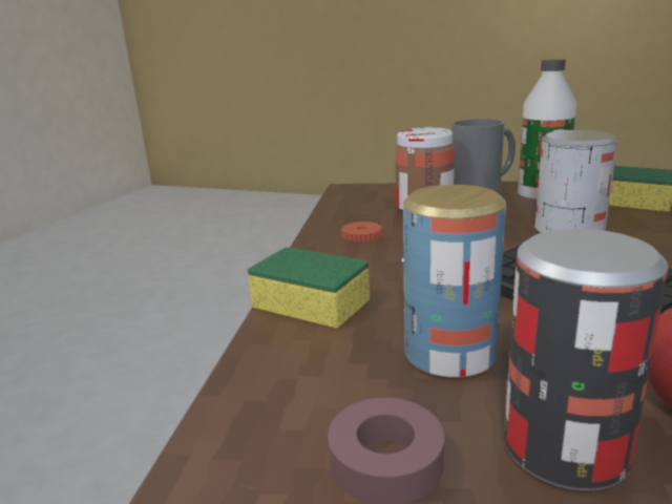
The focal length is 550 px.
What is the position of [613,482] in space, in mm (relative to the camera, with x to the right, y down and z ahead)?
(140, 117, 277)

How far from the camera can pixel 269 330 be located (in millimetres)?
454

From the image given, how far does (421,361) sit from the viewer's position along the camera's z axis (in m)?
0.38

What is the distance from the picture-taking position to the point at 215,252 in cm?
261.9

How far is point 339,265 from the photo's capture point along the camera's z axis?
1.555ft

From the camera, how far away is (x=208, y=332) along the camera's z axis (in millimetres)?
1902

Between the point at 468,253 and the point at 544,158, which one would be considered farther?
the point at 544,158

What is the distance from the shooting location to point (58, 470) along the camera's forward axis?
1.31 m

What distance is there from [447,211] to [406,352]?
0.381ft

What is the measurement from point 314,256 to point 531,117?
15.85 inches

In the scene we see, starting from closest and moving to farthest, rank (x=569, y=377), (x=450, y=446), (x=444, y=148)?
(x=569, y=377)
(x=450, y=446)
(x=444, y=148)

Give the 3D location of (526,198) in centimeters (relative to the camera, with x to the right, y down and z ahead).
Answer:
(26.2, -7.3, 75.3)

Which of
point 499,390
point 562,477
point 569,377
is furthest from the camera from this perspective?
point 499,390

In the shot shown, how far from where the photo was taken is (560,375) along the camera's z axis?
10.15 inches

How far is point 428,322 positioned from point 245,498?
0.16 meters

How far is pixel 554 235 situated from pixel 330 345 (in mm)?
203

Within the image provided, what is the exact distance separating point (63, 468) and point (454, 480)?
4.322ft

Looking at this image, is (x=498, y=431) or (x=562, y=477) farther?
(x=498, y=431)

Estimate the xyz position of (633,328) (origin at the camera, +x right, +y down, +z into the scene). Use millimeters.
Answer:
(132, 34, 243)

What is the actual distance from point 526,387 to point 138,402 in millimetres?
1476

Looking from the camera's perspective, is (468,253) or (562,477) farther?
(468,253)

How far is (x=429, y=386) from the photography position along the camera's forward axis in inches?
14.55

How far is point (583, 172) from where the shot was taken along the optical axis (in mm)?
564
